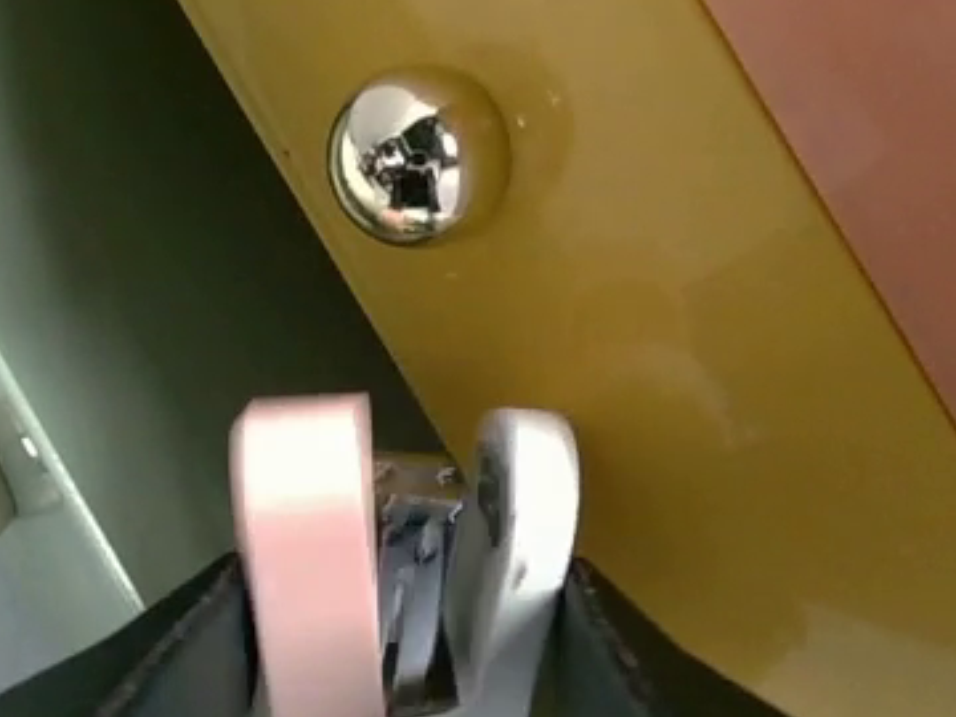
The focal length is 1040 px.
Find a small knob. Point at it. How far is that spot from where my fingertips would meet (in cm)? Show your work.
Where the fingertips would meet: pixel (402, 583), depth ≈ 14.9 cm
Small knob: pixel (420, 147), depth ≈ 12.6 cm
Ahead = object depth - fingertip depth = 12.6 - 14.9 = -2.3 cm
Right of the fingertips ≈ 0.3 cm
Down from the fingertips ≈ -5.5 cm
Straight-line distance = sqrt(ahead^2 + right^2 + down^2) = sqrt((-2.3)^2 + 0.3^2 + (-5.5)^2) = 6.0 cm
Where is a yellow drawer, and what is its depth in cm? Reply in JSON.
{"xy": [792, 505], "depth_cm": 12.1}
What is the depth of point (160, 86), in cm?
16.6
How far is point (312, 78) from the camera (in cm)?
14.7
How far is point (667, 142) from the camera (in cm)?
11.0
